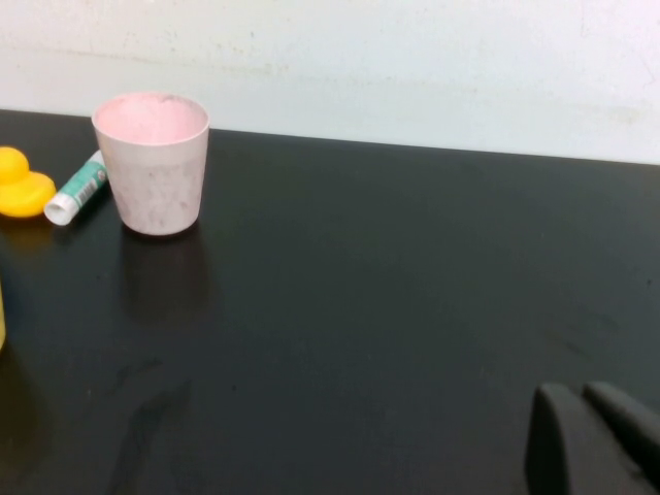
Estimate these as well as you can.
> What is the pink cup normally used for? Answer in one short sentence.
It is normally used for holding drinks.
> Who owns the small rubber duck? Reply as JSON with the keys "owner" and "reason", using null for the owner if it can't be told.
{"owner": null, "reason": "The photo does not show who owns the duck."}
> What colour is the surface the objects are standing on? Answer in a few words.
Black or very dark
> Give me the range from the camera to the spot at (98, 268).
About 0.439 metres.
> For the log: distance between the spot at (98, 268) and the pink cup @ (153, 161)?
About 0.085 metres.
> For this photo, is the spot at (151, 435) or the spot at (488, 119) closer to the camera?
The spot at (151, 435).
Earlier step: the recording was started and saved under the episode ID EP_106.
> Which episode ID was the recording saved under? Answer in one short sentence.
The recording was saved under episode ID EP_106.
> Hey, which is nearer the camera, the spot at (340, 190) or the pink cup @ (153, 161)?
The pink cup @ (153, 161).
